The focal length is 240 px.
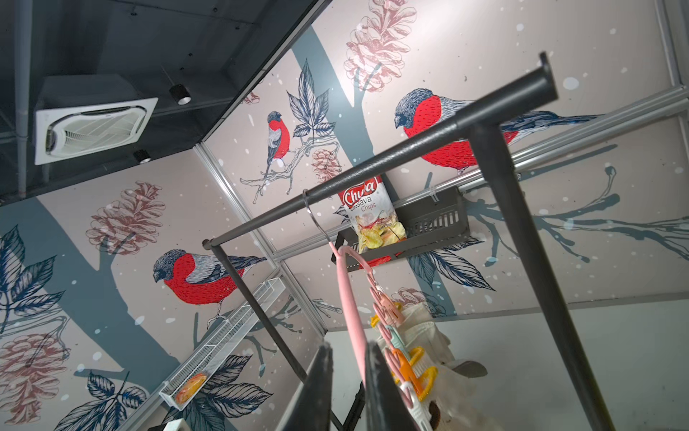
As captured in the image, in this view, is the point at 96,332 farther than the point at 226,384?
No

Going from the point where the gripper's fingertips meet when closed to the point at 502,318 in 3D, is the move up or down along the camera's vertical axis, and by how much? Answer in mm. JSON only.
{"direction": "down", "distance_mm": 241}

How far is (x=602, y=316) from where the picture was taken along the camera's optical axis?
0.58 metres

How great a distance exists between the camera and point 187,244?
0.85 metres

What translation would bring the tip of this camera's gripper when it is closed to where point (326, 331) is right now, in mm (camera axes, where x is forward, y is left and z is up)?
(1078, 92, -484)

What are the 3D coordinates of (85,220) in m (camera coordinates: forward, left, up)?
(0.673, 0.726, -0.019)

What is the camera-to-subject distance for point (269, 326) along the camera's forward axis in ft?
1.88

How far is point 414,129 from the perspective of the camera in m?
0.66

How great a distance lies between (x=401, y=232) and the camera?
66.8 centimetres

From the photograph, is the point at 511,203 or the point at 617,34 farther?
the point at 617,34

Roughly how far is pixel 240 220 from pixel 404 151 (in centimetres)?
98.3

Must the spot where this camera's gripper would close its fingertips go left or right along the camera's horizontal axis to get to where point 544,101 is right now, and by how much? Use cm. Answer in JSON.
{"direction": "right", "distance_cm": 10.8}

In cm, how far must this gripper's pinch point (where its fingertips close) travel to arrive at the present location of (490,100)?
15.1

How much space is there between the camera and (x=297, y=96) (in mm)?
748

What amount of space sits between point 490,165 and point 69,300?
0.94 meters

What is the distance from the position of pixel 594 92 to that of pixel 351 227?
638 millimetres

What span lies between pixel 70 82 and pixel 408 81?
310.8 cm

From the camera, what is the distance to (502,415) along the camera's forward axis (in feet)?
1.74

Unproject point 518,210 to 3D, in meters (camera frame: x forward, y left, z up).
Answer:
(0.164, -0.117, 0.002)

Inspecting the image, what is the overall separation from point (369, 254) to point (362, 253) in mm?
19

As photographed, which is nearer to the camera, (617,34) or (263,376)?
(617,34)

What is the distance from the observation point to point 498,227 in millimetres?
694

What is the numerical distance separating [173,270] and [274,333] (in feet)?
1.53

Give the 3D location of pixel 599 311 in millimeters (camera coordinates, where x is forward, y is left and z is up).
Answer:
(595, -626, -227)

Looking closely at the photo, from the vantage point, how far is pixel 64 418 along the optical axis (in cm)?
55.1

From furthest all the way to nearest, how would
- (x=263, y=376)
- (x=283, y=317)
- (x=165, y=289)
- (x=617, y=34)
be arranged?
(x=283, y=317), (x=263, y=376), (x=165, y=289), (x=617, y=34)

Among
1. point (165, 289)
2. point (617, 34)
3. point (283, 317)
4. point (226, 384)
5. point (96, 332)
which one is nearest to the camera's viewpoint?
point (617, 34)
